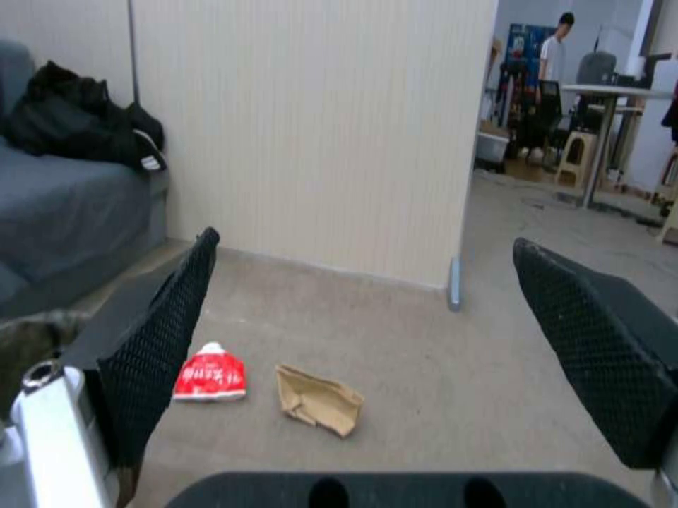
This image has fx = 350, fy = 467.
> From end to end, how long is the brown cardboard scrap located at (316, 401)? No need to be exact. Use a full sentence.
In real life, the brown cardboard scrap located at (316, 401) is about 18cm long.
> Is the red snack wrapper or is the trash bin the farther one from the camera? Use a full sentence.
Between the red snack wrapper and the trash bin, the more distant from the lens is the red snack wrapper.
